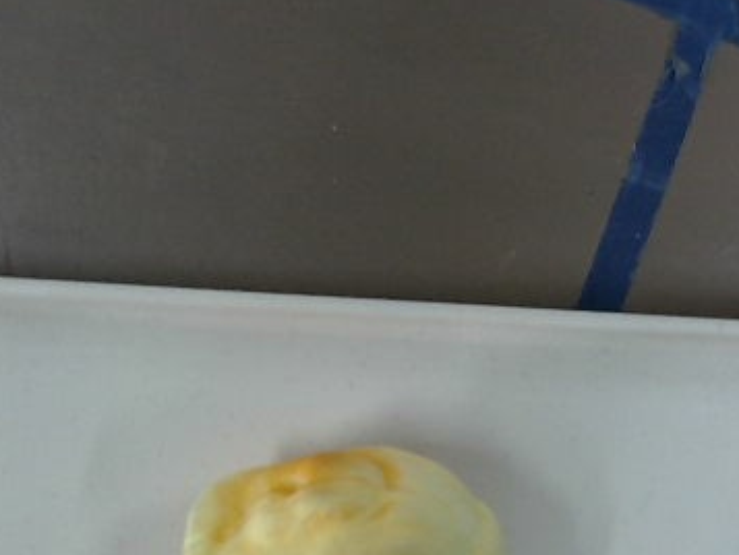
From this vantage point, how far off is the point at 344,309 (metres)? Tell me briefly.
The point at 344,309 sits about 0.205 m away.
What's the distance between the point at 11,251 and the point at 400,90 (metres)? Tell me briefly.
I get 0.089 m.
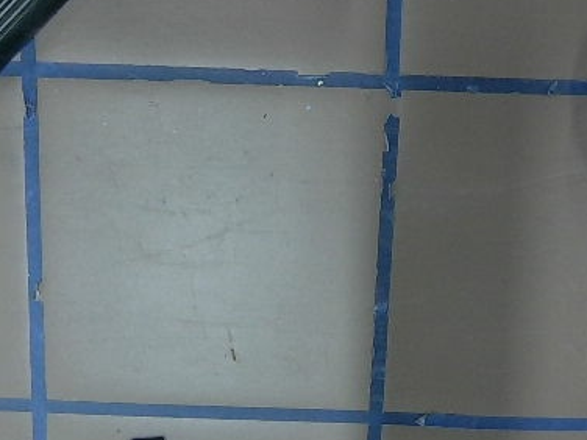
From this vantage point, how far off is the point at 536,106 (metres)? Tell me briefly.
The point at 536,106 sits about 0.470 m away.
What's the distance between the point at 536,106 and the point at 505,136 (metres)? Tell me briefly.
I get 0.028 m.
